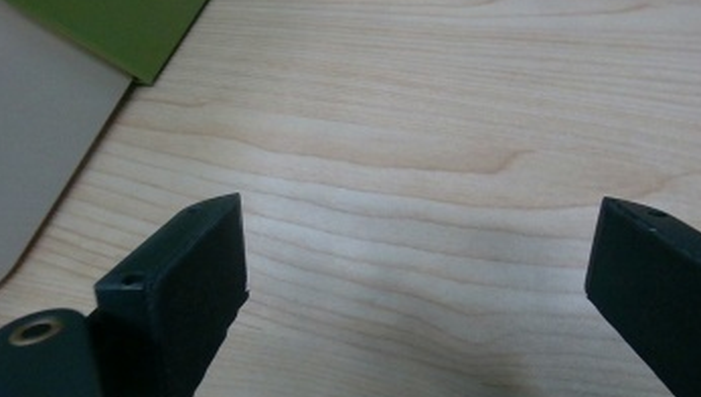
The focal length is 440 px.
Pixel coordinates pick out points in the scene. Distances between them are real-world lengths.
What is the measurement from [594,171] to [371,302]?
0.303ft

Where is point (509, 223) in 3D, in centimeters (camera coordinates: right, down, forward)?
(5.4, 0.9, 14.6)

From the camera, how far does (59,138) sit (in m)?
0.17

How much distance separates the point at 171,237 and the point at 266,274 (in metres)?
0.07

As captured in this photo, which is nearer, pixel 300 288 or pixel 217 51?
pixel 300 288

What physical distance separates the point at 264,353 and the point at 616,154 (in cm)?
14.0

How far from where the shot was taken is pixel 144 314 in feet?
0.21

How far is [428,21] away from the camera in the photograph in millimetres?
209

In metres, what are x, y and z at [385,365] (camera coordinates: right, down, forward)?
(0.011, 0.049, 0.127)

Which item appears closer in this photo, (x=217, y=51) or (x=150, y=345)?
(x=150, y=345)

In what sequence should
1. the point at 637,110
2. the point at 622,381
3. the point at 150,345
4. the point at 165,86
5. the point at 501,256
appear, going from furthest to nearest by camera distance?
1. the point at 165,86
2. the point at 637,110
3. the point at 501,256
4. the point at 622,381
5. the point at 150,345

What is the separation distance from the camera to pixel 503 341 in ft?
0.41

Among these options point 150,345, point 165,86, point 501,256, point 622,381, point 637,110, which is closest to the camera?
point 150,345

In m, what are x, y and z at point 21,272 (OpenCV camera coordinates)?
(-0.116, 0.026, 0.160)

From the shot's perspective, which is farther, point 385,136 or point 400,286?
point 385,136

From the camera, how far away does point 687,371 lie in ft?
0.21

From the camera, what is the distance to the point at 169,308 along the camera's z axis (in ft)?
0.22

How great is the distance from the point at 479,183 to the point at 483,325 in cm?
5.1

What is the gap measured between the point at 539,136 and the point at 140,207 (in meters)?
0.15

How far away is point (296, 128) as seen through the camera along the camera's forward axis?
0.18 meters

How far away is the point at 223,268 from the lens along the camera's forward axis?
0.08 meters

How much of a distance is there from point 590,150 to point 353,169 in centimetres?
8.8

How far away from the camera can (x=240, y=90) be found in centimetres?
19.8
